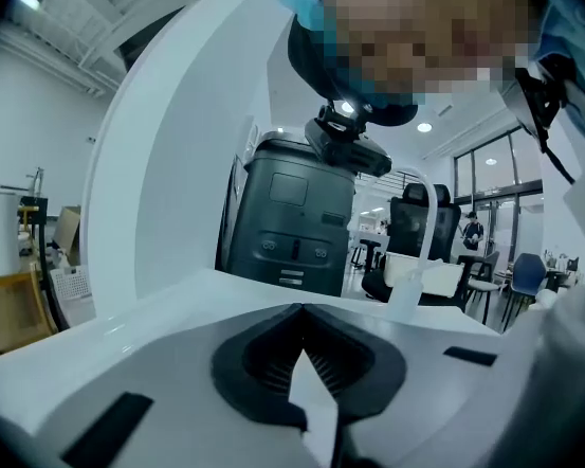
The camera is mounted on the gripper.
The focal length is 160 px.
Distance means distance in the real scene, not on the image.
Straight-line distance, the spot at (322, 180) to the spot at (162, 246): 60.3 centimeters.
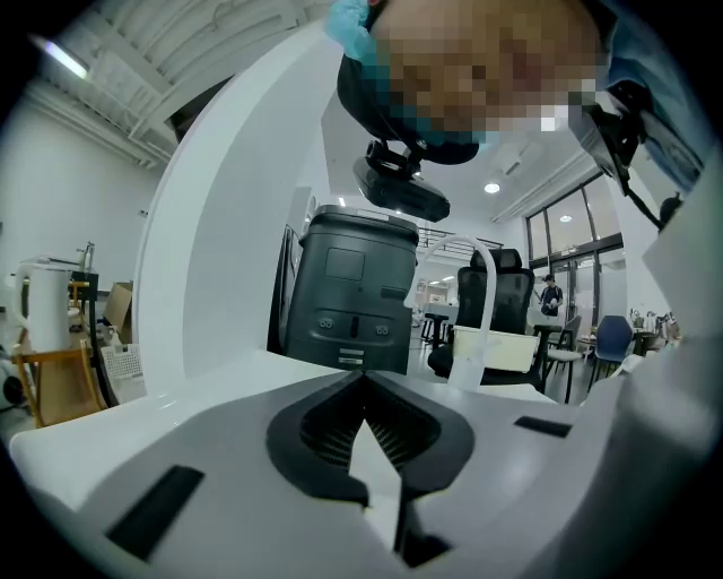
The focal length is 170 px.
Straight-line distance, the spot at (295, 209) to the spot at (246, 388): 192.4 centimeters.
